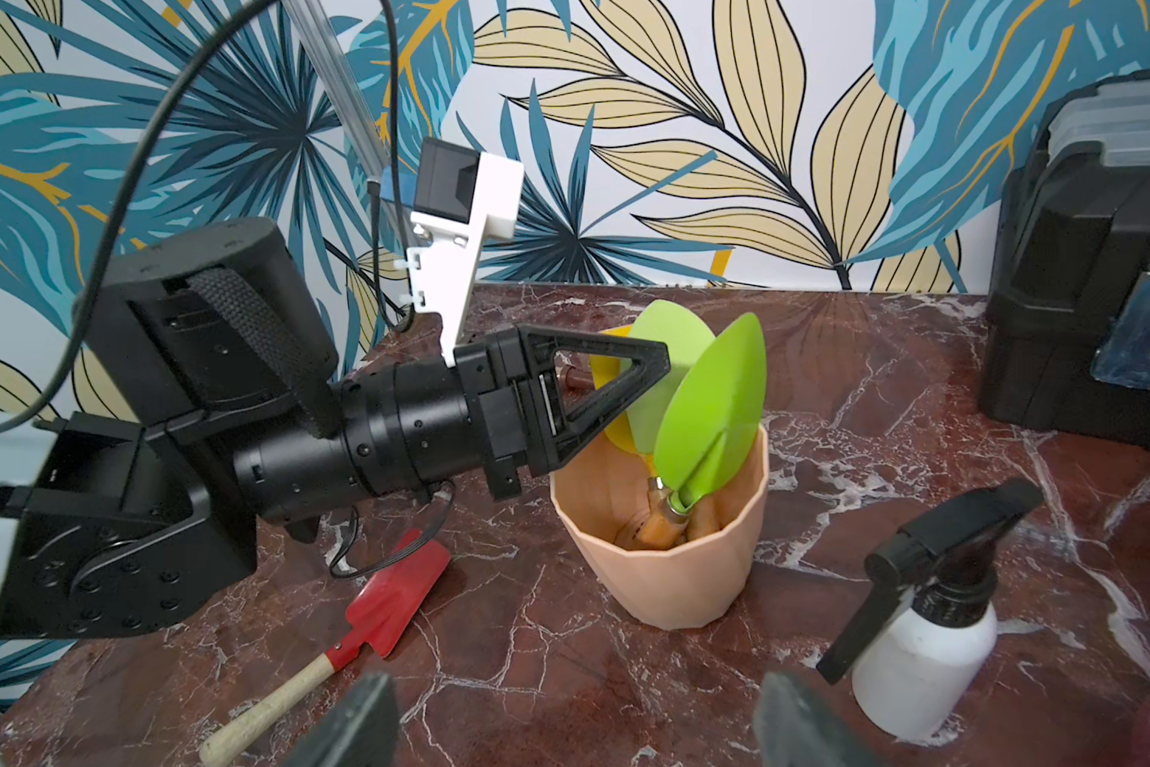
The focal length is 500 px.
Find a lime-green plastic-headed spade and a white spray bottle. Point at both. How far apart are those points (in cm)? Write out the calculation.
Lime-green plastic-headed spade: at (717, 404), depth ≈ 26.1 cm
White spray bottle: at (919, 635), depth ≈ 22.3 cm
Difference in the image plane ≈ 12.6 cm
Depth difference = 26.1 − 22.3 = 3.8 cm
Distance = √(difference in the image plane² + depth difference²) = √(12.6² + 3.8²) = 13.2 cm
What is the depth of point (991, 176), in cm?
47.2
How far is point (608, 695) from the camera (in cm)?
34.0
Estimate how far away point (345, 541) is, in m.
0.488
